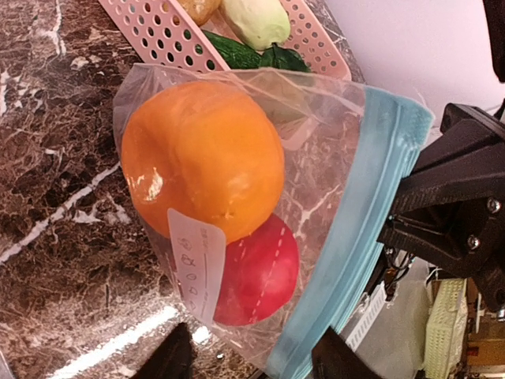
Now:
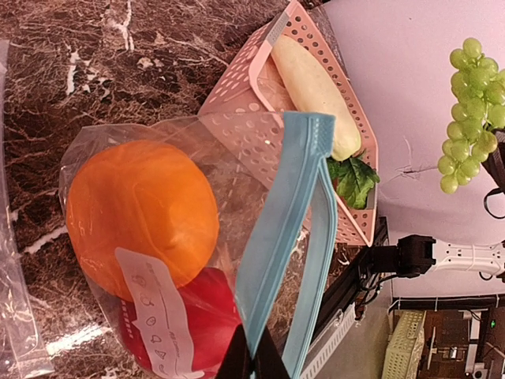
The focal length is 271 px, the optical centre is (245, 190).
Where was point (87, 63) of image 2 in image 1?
[17, 79]
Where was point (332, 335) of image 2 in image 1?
[358, 323]
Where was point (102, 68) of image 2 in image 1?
[33, 80]
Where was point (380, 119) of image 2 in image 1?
[387, 75]
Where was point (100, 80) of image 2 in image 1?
[32, 92]
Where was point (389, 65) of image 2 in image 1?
[386, 16]
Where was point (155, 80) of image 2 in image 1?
[92, 78]
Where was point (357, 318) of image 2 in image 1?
[388, 298]
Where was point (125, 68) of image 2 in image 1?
[58, 73]
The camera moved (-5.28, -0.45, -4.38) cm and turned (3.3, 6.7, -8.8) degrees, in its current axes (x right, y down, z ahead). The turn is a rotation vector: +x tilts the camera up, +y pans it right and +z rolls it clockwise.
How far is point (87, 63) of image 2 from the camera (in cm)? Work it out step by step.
In image 1: (17, 79)
Lens distortion: too large to triangulate
Estimated depth ≈ 17.4 cm
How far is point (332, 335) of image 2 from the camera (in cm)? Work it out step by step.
In image 1: (358, 323)
Lens distortion: too large to triangulate
Estimated depth ≈ 40.8 cm
